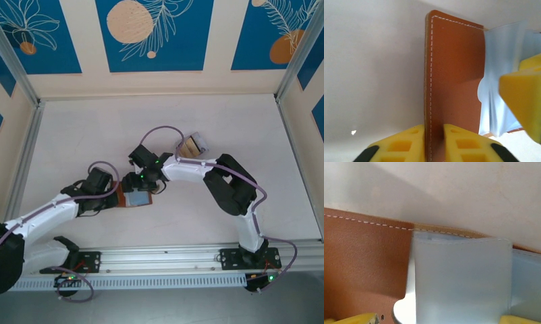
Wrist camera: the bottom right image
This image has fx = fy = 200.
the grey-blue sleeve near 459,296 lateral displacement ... 8 mm right.
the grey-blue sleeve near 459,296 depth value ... 89 mm.
